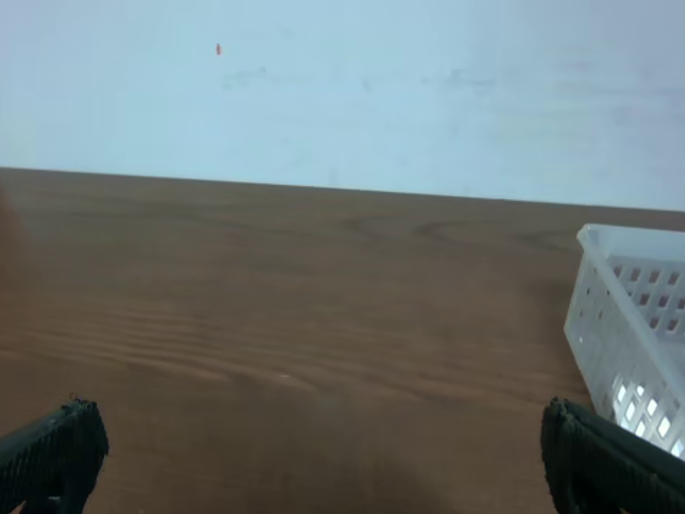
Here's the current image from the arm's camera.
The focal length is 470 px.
| fingertip-to-white basket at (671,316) lateral offset | right 0.279 m |
| estimated depth of the white basket | 0.365 m |
